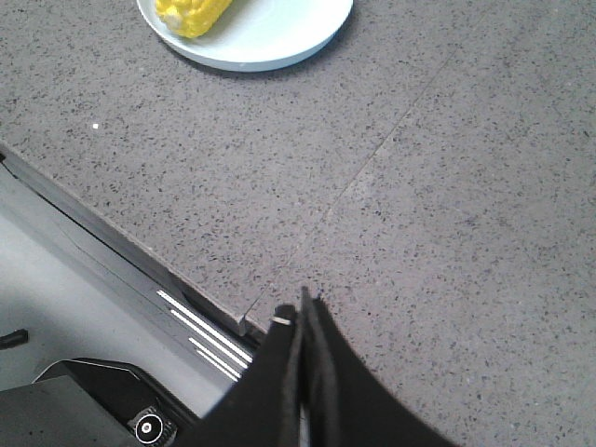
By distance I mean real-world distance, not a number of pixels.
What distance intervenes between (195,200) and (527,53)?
31.0 centimetres

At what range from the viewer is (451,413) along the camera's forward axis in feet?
0.856

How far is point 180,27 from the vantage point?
36.4cm

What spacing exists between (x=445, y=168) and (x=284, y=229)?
12.9cm

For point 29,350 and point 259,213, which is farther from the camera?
point 29,350

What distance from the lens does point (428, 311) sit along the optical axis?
288mm

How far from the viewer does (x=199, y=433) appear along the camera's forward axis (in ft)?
0.211

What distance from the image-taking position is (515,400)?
265 millimetres

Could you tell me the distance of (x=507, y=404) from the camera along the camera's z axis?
26.4 cm

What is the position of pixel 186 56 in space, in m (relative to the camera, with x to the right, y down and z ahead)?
(-0.087, -0.125, 0.369)

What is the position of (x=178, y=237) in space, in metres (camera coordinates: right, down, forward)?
(-0.077, 0.017, 0.303)

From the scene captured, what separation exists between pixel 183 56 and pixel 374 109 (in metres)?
0.162

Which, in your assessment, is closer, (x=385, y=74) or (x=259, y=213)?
(x=259, y=213)

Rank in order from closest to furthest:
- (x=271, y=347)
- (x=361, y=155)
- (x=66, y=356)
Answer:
(x=271, y=347) < (x=361, y=155) < (x=66, y=356)

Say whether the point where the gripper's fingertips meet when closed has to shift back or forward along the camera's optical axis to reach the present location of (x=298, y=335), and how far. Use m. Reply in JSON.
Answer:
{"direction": "back", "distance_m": 0.022}

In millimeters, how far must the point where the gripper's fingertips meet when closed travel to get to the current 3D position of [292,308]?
11

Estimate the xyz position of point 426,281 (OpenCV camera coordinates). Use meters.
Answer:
(0.085, 0.045, 0.297)

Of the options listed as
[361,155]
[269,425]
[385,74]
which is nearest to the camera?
[269,425]

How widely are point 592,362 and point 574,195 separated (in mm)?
119

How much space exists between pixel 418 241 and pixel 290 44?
19.7 centimetres

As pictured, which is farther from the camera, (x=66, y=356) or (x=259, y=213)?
(x=66, y=356)

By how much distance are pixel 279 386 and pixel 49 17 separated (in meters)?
0.423

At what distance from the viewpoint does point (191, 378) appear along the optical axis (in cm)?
104.1

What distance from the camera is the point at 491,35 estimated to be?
1.337ft

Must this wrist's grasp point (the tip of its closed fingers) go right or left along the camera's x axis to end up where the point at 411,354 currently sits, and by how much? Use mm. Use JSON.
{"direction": "right", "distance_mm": 66}

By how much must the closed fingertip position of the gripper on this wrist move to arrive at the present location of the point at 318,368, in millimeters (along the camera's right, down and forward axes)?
(1, -4, -34)

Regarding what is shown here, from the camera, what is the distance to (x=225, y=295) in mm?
286
